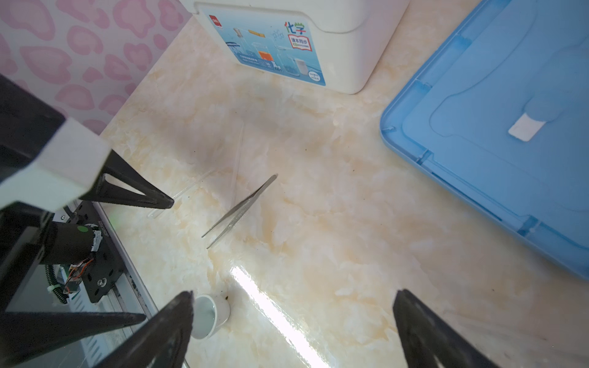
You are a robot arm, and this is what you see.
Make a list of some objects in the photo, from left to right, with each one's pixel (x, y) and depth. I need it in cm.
small white cup: [210, 312], 25.2 cm
metal tweezers: [242, 207], 30.4 cm
white plastic box: [336, 45], 22.1 cm

